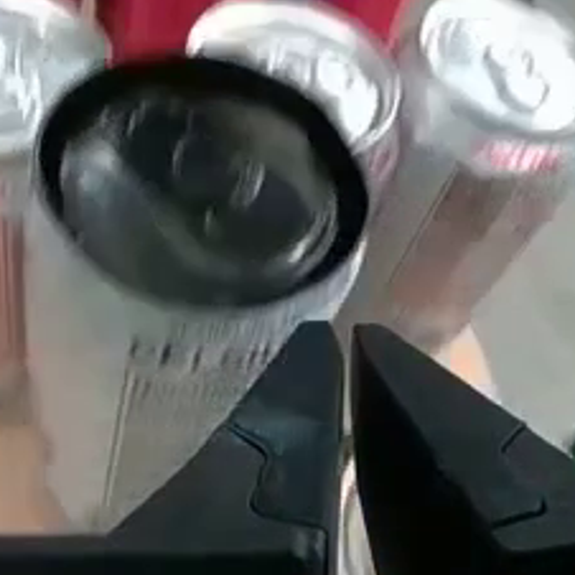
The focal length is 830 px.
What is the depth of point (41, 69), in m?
0.185
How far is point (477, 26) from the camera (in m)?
0.230
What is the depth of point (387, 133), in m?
0.201
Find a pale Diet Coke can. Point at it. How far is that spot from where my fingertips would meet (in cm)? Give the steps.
Where the fingertips would meet: pixel (362, 364), depth ~ 10.9 cm
Pale Diet Coke can: pixel (278, 31), depth ~ 21.0 cm
Forward = object depth - fingertip depth = 21.0 - 10.9 = 10.1 cm
Right of the fingertips ~ -1.1 cm
Down from the fingertips ~ -6.7 cm
Total distance = sqrt(forward**2 + right**2 + down**2) = sqrt(10.1**2 + (-1.1)**2 + (-6.7)**2) = 12.2 cm
